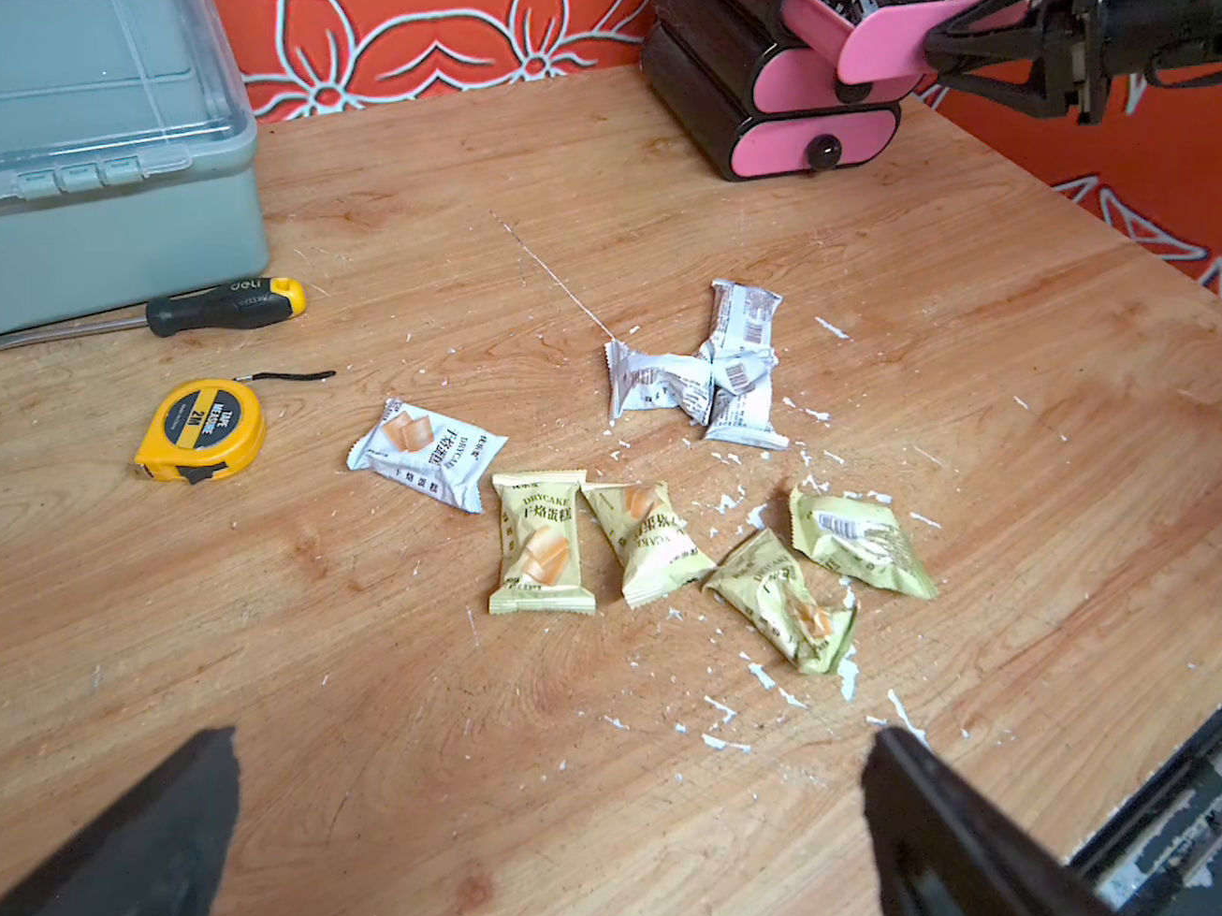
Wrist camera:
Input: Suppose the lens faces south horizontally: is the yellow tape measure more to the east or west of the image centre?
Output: East.
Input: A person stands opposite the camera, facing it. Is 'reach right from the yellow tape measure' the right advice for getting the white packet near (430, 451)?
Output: No.
